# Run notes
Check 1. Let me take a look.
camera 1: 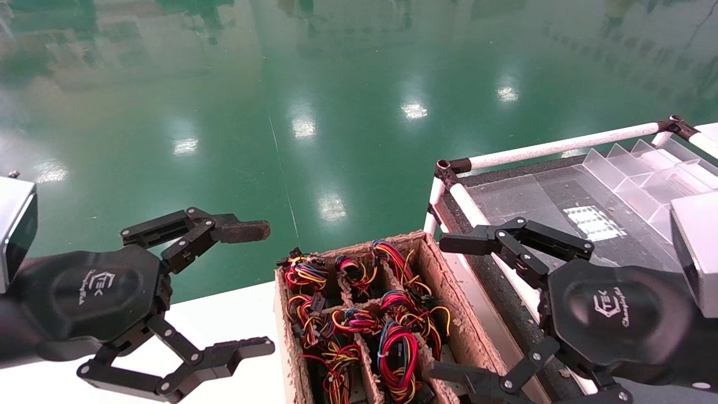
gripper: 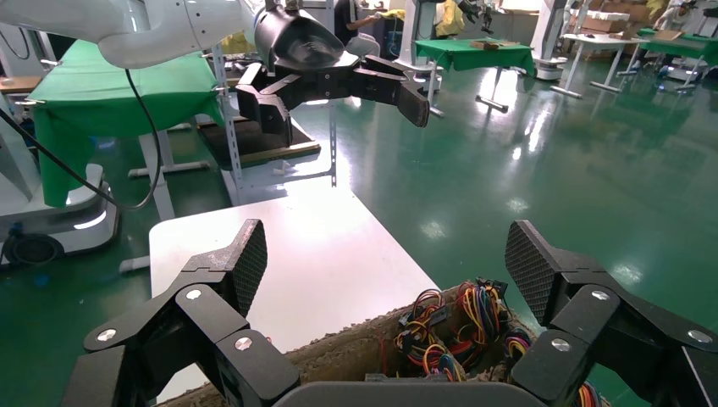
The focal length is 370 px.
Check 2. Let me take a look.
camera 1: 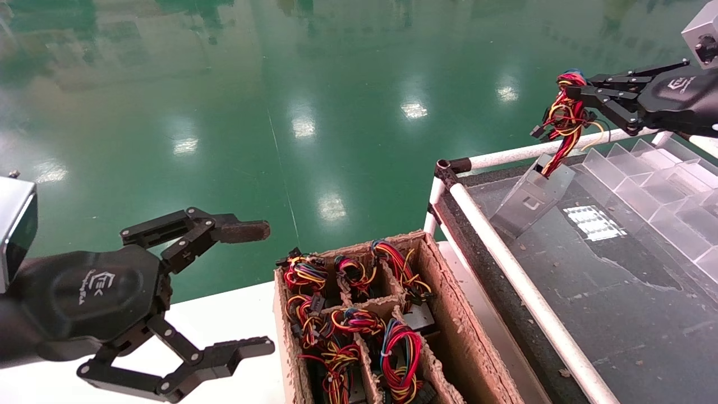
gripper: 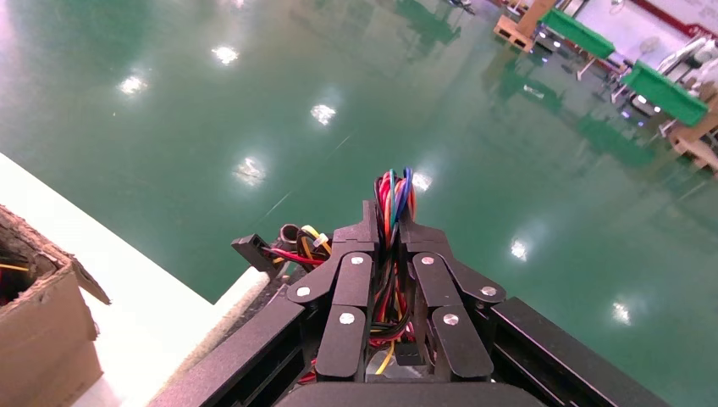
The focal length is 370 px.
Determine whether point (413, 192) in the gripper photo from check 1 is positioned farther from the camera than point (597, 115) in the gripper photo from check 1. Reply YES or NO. NO
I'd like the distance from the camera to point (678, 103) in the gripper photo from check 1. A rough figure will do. The distance from the camera to point (678, 103) in the gripper photo from check 1 is 4.1 m.
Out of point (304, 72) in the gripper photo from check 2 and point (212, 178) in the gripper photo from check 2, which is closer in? When point (304, 72) in the gripper photo from check 2 and point (212, 178) in the gripper photo from check 2 are compared by distance to the camera, the closer is point (212, 178) in the gripper photo from check 2.
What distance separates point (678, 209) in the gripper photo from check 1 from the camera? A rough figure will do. Looking through the camera, point (678, 209) in the gripper photo from check 1 is about 2.3 m away.
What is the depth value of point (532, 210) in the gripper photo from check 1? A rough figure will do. The camera is separated from point (532, 210) in the gripper photo from check 1 by 2.3 m.
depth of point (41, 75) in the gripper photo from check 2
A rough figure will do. Relative to the camera, point (41, 75) in the gripper photo from check 2 sits at a depth of 1.6 m.
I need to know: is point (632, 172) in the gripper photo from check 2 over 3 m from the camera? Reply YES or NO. YES
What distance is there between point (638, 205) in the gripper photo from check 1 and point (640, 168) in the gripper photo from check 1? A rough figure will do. The actual distance between point (638, 205) in the gripper photo from check 1 and point (640, 168) in the gripper photo from check 1 is close to 0.6 m.
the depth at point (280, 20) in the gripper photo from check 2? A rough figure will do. The camera's distance to point (280, 20) in the gripper photo from check 2 comes out to 2.8 m.
